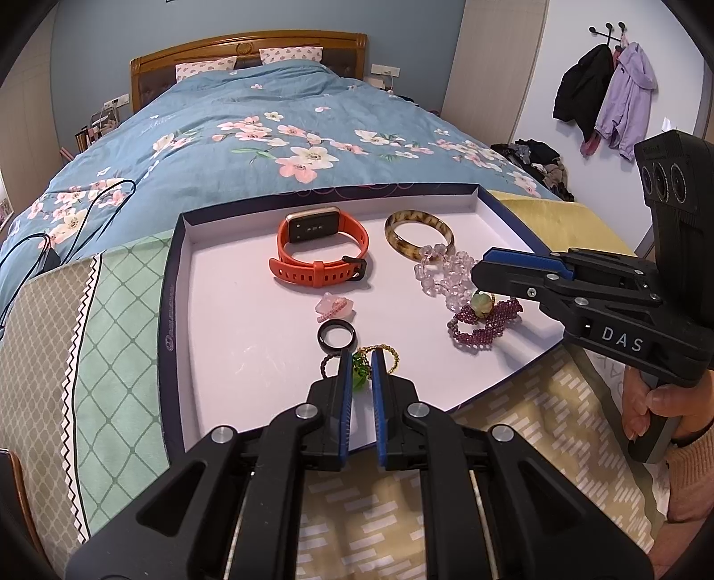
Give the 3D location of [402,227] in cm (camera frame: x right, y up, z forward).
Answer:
(3.8, 5.4, 24.1)

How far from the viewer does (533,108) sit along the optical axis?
4.235 feet

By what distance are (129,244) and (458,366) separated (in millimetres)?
283

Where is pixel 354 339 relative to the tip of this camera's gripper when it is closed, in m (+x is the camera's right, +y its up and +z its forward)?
(-0.003, 0.005, 0.026)

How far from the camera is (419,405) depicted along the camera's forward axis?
0.080 m

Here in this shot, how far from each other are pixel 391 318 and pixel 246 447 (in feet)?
0.404

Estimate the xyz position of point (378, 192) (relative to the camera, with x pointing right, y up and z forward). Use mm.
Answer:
(17, 85, 236)

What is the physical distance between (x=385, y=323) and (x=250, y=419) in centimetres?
9.8

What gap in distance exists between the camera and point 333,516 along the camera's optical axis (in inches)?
3.67

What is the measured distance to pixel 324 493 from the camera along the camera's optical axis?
101 millimetres

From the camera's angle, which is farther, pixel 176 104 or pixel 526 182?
pixel 176 104

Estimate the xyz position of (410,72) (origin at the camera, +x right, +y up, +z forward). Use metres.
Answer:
(0.436, 1.869, 1.815)

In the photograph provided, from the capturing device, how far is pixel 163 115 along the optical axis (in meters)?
0.803

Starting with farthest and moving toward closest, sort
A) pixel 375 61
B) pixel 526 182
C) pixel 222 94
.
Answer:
pixel 375 61 > pixel 222 94 > pixel 526 182

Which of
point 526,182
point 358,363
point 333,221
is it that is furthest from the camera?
point 526,182

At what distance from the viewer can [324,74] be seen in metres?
1.313

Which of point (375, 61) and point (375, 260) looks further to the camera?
point (375, 61)

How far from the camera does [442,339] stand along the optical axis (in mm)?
167

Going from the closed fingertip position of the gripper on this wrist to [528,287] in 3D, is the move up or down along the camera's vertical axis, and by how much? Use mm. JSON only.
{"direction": "up", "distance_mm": 35}

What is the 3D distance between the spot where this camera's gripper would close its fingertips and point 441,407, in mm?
55

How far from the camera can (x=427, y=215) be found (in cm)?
24.7

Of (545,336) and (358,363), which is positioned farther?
(545,336)

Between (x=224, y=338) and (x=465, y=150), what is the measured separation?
2.830 ft

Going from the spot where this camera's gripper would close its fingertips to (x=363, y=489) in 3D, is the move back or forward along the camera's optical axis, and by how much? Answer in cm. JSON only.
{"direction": "back", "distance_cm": 2.6}

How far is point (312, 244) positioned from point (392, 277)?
0.221ft

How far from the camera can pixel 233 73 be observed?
3.918 ft

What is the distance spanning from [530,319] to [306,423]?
0.629ft
